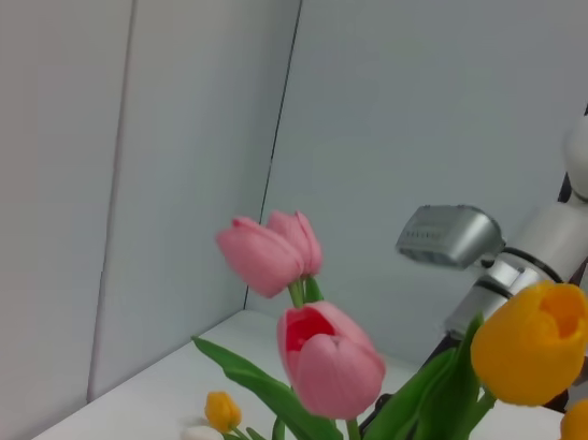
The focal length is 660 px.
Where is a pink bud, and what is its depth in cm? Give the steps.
Position in the image: (333, 364)
Endpoints: (297, 309), (361, 412)
Size in pixels = √((361 − 297)² + (412 − 309)²) = 121 px
True size ≈ 4.2 cm
Depth = focal length × true size ÷ size in pixels = 660 × 4.2 ÷ 121 = 22.9 cm
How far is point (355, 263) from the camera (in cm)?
103.7
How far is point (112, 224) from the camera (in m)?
0.698
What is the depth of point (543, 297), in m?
0.228
